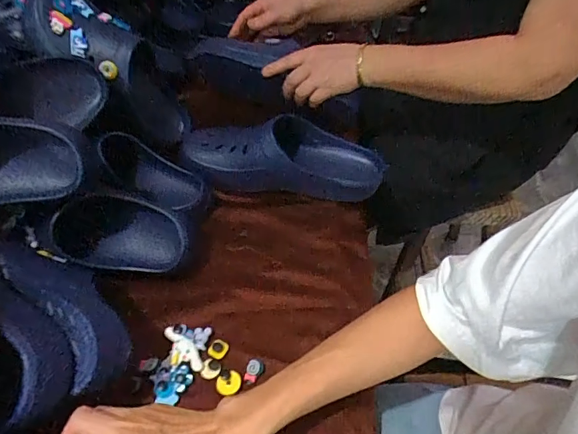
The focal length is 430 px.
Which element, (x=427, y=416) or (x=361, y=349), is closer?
(x=361, y=349)

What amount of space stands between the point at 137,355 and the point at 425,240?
0.562m

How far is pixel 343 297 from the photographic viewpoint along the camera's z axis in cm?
52.2

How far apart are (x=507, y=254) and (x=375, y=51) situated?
391 mm

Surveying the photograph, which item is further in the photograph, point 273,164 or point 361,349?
point 273,164

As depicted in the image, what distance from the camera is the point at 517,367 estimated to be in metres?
0.394

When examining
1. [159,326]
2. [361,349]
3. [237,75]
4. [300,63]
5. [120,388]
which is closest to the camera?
[361,349]

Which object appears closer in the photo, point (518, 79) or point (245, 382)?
point (245, 382)

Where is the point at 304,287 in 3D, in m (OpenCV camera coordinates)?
(0.019, 0.086, 0.531)

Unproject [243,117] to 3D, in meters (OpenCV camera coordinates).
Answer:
(-0.088, -0.192, 0.840)

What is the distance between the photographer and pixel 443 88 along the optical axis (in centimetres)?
58.4

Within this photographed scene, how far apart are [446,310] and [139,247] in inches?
14.28

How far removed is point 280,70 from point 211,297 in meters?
0.359

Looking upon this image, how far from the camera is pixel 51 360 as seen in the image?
364 mm

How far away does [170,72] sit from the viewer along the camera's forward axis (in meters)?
0.780

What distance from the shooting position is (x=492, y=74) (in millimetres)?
536

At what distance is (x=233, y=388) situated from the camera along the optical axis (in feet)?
1.457

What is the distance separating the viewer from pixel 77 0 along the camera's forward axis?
60.7 centimetres

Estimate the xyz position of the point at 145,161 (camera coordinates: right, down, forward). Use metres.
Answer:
(-0.203, -0.078, 0.616)

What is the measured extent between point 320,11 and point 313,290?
0.495 metres

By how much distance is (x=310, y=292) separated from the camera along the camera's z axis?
1.720 feet

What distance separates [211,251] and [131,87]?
0.921 feet

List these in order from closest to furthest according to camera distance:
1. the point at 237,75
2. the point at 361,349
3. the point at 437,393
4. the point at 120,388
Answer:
the point at 361,349
the point at 120,388
the point at 437,393
the point at 237,75
